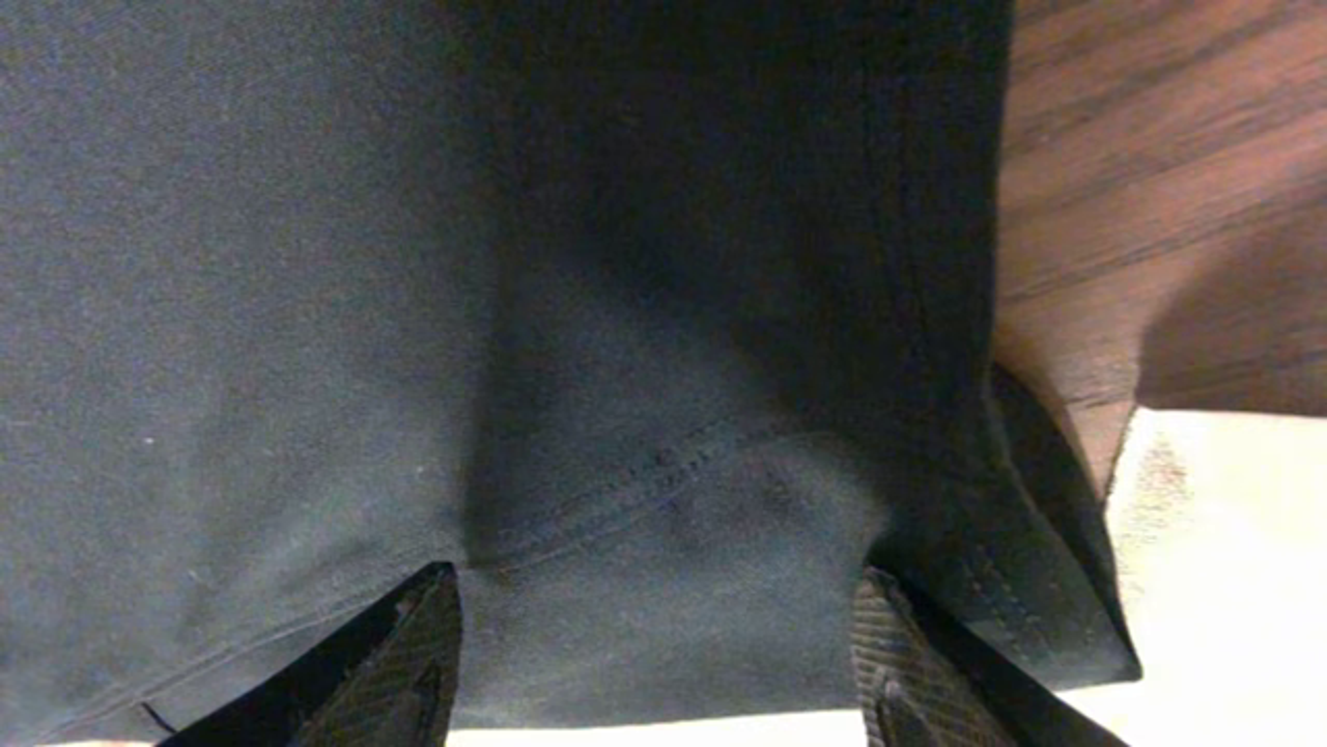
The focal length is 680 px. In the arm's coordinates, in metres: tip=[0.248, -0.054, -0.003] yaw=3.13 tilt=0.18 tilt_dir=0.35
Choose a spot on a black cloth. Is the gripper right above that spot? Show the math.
Black cloth: pixel (494, 281)
Spot straight below the gripper: (662, 588)
Gap right in the picture ≈ -0.023 m
Gap up in the picture ≈ 0.046 m
Picture right, in the arm's axes = (cos(yaw), sin(yaw)) = (cos(3.13), sin(3.13)) = (-1.000, 0.012)
Picture up, in the arm's axes = (-sin(yaw), cos(yaw)) = (-0.012, -1.000)
Move = gap right * picture right + gap up * picture up = -0.023 * (-1.000, 0.012) + 0.046 * (-0.012, -1.000) = (0.022, -0.046) m
Target = tip + move = (0.248, -0.054) + (0.022, -0.046) = (0.270, -0.100) m
Length of the move = sqrt(0.022^2 + (-0.046)^2) = 0.051 m
Lined up (within 0.02 m)? 0.051 >= 0.02, so no
